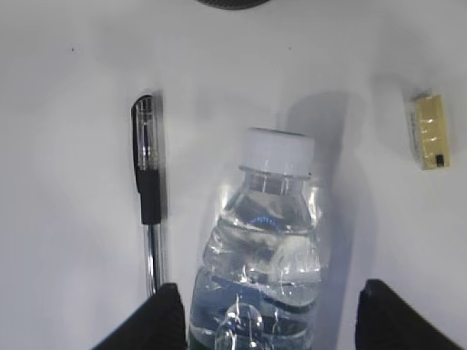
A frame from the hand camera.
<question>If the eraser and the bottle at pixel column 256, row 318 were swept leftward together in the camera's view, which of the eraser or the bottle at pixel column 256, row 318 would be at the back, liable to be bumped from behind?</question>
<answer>the eraser</answer>
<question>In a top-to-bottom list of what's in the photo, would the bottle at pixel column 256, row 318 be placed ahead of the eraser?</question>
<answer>no</answer>
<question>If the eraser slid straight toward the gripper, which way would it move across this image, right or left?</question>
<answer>left</answer>
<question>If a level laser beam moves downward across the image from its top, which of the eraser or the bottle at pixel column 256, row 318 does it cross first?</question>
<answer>the eraser</answer>
